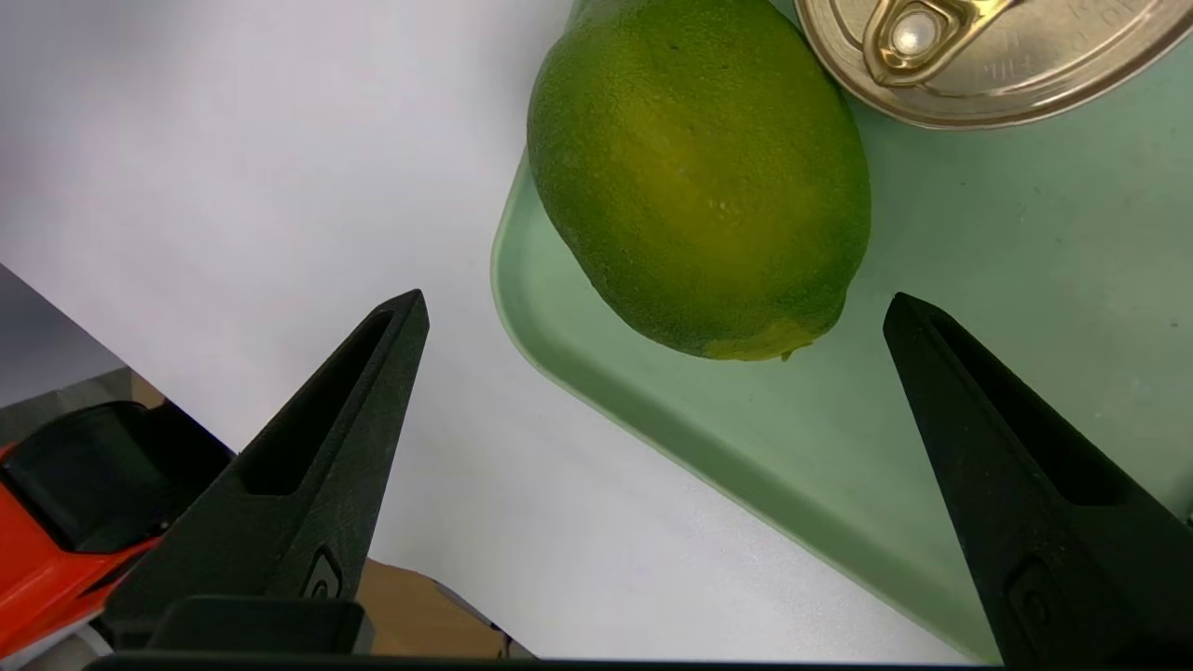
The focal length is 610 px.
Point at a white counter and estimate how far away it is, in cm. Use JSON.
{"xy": [232, 158], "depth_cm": 24.6}
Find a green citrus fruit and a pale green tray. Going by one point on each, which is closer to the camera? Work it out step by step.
Green citrus fruit: pixel (699, 177), depth ≈ 10.1 cm
Pale green tray: pixel (857, 454), depth ≈ 17.2 cm
Comparison: 10.1 < 17.2
Closer: green citrus fruit
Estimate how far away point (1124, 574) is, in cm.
6.2
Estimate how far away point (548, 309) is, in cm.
20.1
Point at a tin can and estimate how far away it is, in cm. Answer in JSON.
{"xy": [987, 55], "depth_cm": 10.3}
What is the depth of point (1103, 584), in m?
0.062
